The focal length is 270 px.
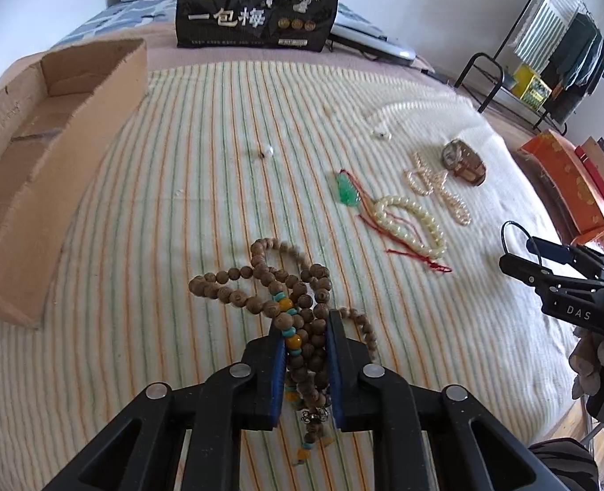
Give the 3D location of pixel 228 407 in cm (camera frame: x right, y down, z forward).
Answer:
(-1.9, 4.1, 5.9)

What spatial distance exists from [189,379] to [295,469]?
0.07m

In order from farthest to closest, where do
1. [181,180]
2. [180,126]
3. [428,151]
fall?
[428,151], [180,126], [181,180]

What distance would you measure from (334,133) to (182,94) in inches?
6.25

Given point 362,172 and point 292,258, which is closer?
point 292,258

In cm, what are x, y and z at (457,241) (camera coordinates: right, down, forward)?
(13.7, -0.4, 21.2)

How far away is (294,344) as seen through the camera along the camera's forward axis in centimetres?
10.0

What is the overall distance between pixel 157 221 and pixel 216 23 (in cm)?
32.2

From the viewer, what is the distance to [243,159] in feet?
0.64

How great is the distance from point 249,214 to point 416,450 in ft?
0.52

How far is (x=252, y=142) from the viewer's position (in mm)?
207

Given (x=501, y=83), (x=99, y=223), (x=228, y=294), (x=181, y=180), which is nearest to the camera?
(x=228, y=294)

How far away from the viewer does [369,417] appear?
0.06 m

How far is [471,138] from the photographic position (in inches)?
12.84

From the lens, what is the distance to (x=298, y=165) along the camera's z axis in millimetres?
206

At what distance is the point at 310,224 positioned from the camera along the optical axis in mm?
182

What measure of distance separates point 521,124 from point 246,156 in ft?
8.96

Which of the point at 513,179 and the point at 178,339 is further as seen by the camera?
the point at 513,179

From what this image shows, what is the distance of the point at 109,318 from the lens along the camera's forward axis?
0.12m

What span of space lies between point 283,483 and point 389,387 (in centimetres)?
9.6

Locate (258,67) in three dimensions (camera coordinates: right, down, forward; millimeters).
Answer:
(-53, -218, 280)

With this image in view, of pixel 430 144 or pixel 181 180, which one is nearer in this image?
pixel 181 180

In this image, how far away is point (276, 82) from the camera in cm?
26.8
